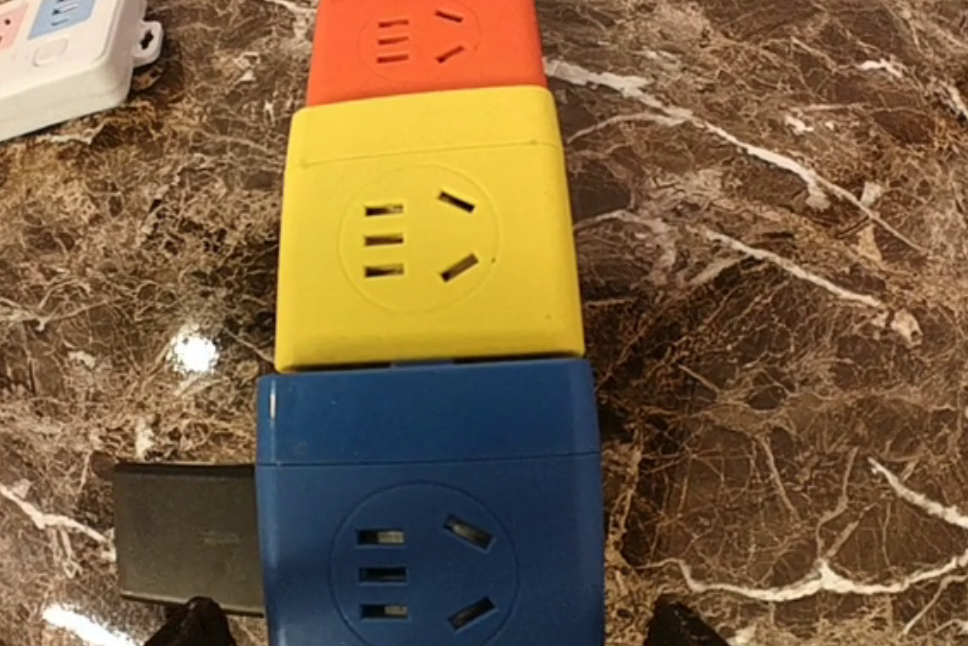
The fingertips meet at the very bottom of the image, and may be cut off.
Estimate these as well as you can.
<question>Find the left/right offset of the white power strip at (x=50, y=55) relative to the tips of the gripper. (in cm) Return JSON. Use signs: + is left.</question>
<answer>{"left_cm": 17.1}</answer>
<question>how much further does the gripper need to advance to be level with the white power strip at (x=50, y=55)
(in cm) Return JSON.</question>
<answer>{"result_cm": 16.1}</answer>
